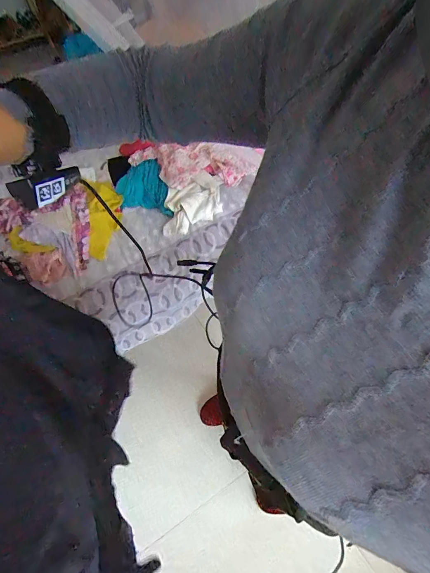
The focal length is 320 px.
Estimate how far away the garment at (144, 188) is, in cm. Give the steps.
Edges: (115, 188), (168, 188)
Real span ≈ 18.9 cm
Span in pixels = 168 − 115 = 53 px
Depth = focal length × real span / span in pixels = 320 × 18.9 / 53 = 114.1 cm
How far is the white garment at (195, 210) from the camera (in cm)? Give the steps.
Edges: (162, 229), (220, 199)
Real span ≈ 22.2 cm
Span in pixels = √((220 − 162)² + (229 − 199)²) = 65 px
Depth = focal length × real span / span in pixels = 320 × 22.2 / 65 = 109.3 cm
